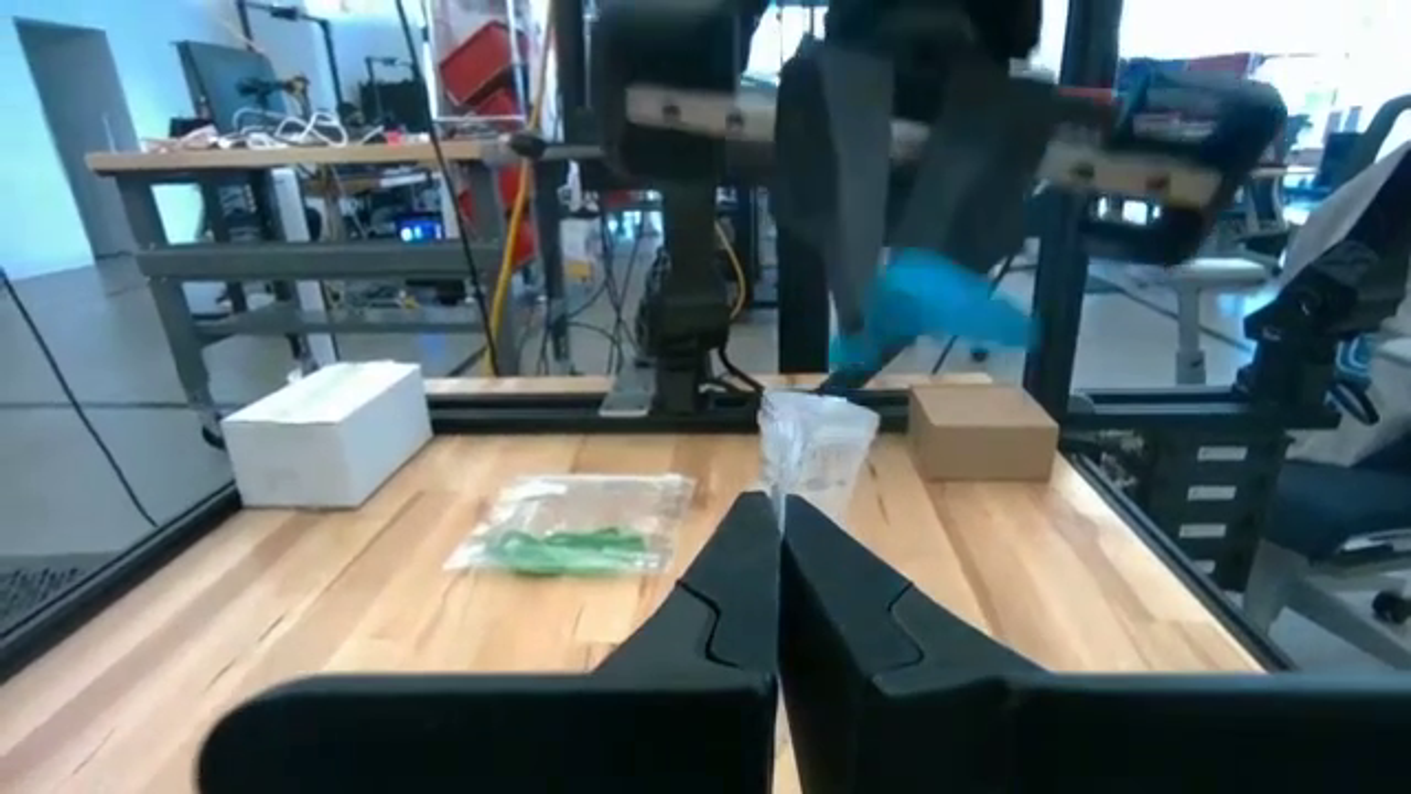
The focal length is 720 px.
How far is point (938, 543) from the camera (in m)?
0.53
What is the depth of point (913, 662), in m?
0.06
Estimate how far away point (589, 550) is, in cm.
52.8
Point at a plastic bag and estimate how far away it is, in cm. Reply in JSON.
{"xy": [576, 526], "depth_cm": 56.1}
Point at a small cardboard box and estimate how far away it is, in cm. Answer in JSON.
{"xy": [982, 431], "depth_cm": 60.5}
